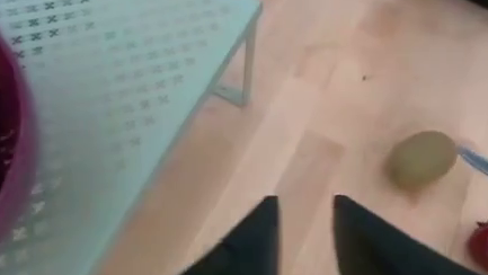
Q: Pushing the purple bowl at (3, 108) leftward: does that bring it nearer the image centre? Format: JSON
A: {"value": "no"}
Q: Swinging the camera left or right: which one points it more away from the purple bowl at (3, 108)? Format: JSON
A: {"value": "right"}
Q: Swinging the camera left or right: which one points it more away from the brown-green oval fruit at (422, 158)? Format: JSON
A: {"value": "left"}
